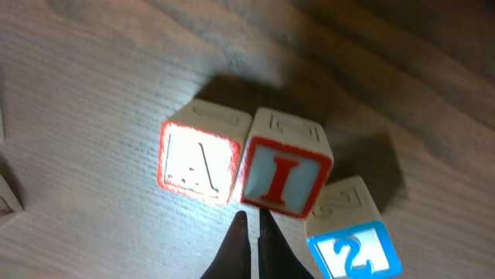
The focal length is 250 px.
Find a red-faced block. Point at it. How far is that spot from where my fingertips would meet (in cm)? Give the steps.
Where the fingertips would meet: at (244, 230), depth ≈ 9.5 cm
Red-faced block: at (288, 158), depth ≈ 8.4 cm
Forward = object depth − fingertip depth = 8.4 − 9.5 = -1.1 cm
Right of the fingertips ≈ 1.5 cm
Down from the fingertips ≈ -2.8 cm
Distance = √(forward² + right² + down²) = √((-1.1)² + 1.5² + (-2.8)²) = 3.4 cm
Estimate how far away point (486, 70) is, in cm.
9.2
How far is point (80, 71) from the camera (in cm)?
11.6
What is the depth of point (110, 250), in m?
0.165
